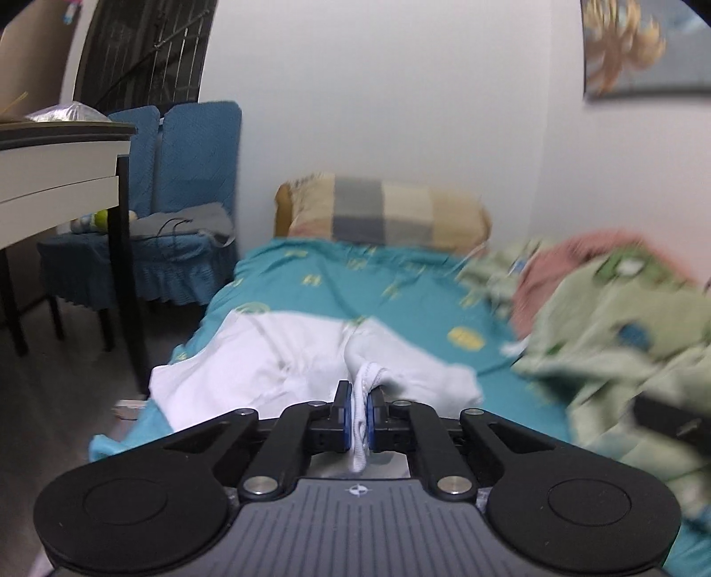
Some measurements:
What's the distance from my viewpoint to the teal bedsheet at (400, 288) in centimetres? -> 78.1cm
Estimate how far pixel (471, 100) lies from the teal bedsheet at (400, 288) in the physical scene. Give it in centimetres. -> 101.7cm
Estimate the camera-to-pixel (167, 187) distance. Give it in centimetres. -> 118.5cm
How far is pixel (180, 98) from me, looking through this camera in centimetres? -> 114.0cm
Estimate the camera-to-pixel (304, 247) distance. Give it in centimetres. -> 96.5cm
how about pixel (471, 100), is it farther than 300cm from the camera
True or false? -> false
